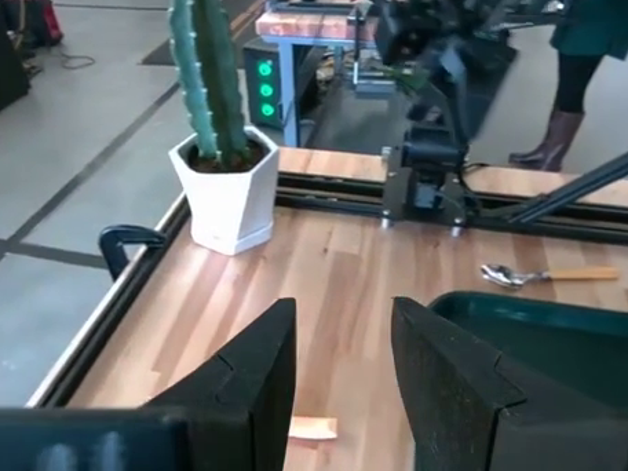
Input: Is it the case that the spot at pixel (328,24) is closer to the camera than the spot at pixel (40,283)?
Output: Yes.
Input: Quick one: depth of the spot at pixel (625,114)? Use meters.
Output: 2.56 m.
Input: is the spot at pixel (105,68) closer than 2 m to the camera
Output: No.
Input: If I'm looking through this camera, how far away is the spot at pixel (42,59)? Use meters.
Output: 3.75 m.
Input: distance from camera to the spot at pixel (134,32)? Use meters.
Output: 4.27 m.
